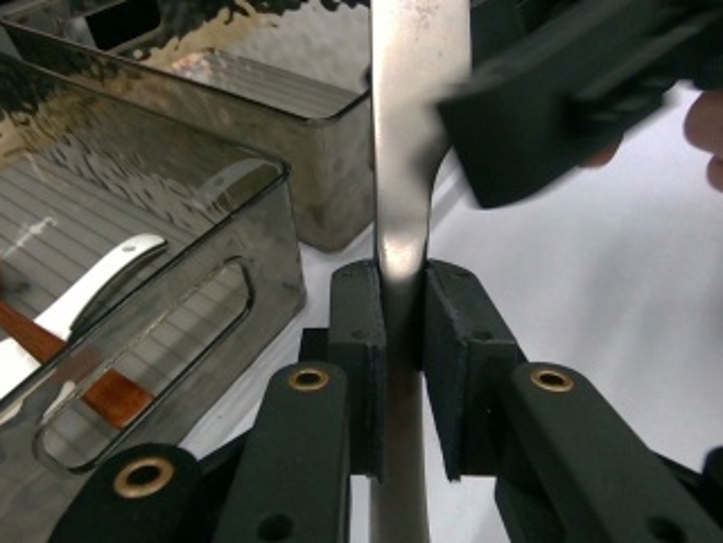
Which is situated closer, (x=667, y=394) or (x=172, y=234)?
(x=667, y=394)

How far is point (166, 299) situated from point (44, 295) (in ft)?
0.435

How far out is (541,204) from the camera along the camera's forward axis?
0.911 ft

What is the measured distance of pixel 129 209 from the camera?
0.282 m

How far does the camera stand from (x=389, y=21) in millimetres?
87

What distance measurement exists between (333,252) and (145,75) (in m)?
0.129

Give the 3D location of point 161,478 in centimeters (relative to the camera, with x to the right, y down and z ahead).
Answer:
(-2.2, 2.3, 5.4)

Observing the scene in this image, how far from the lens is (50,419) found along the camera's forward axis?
130mm

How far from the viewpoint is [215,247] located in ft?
0.520

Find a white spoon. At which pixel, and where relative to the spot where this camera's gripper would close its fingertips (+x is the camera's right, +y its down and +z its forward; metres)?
(3, 374), offset (-0.152, 0.035, 0.079)

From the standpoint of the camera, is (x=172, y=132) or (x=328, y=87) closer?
(x=172, y=132)

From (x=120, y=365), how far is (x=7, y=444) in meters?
0.091

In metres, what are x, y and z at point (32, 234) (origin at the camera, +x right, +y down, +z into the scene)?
(-0.184, -0.021, 0.269)

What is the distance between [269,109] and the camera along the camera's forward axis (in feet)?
0.669

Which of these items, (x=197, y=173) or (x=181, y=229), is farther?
(x=181, y=229)

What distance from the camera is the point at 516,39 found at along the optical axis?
0.373 feet

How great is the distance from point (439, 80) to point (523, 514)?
0.072m

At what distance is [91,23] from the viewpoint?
34.6cm
